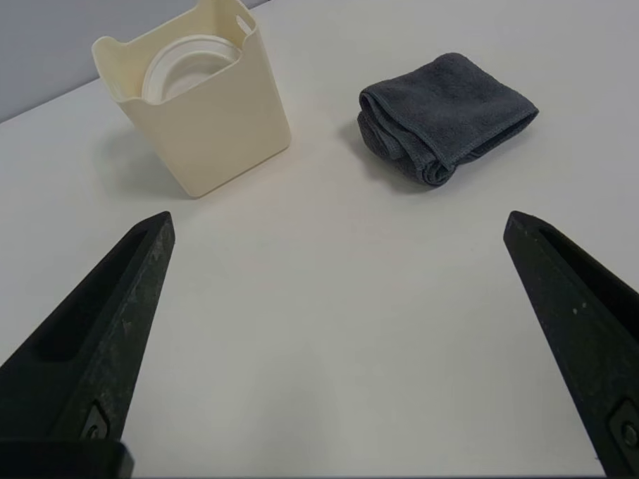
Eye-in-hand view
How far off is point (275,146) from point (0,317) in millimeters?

286

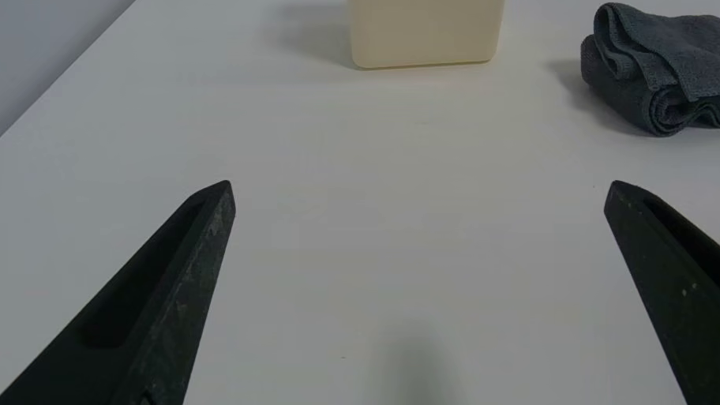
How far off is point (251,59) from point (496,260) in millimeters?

267

